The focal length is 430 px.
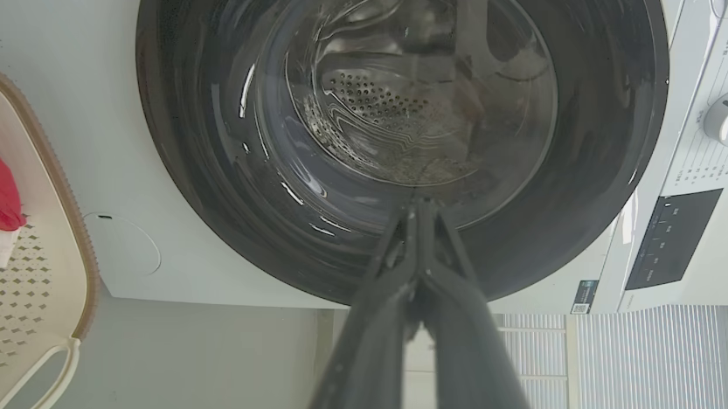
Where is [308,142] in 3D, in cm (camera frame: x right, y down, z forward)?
(-6.6, -7.6, 53.4)

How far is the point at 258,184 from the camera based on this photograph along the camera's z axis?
1.632 ft

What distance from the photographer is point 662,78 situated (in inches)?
13.69

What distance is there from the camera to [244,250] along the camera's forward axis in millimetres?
528

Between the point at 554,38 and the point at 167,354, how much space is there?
2.890 ft

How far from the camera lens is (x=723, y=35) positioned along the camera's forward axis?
1.152 ft

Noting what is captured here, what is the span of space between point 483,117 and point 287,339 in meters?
1.245

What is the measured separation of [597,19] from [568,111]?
0.301ft

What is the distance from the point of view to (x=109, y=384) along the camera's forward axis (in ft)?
2.471

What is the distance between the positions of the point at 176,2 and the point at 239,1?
2.02 inches

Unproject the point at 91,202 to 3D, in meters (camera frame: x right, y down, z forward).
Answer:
(-0.341, -0.003, 0.589)

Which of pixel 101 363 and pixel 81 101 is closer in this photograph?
pixel 81 101

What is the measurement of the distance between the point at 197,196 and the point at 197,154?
0.049 m

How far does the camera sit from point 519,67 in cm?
42.3

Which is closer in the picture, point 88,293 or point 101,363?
point 88,293

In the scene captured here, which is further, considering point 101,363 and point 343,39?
point 101,363

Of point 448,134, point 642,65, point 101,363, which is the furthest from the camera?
point 101,363

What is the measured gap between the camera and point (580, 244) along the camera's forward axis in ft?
1.473

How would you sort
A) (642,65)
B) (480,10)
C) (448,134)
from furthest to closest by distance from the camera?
(448,134)
(480,10)
(642,65)

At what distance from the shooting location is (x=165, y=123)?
45.5 centimetres

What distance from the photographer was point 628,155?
15.11 inches

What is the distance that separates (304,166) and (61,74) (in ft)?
0.874

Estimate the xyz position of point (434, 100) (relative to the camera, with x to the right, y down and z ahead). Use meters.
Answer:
(0.081, -0.119, 0.485)
